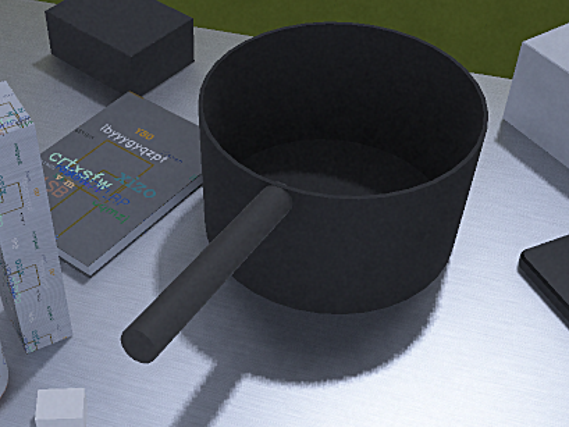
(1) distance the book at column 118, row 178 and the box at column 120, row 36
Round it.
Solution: ~6 inches.
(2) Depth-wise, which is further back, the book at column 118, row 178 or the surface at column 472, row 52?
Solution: The surface at column 472, row 52.
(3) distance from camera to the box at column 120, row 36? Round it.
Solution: ~33 inches.
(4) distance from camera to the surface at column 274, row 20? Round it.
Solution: ~48 inches.
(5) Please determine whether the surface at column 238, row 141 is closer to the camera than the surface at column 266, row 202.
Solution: No.
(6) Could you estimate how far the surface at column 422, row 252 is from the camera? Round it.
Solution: ~26 inches.
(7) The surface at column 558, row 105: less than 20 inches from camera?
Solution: No.
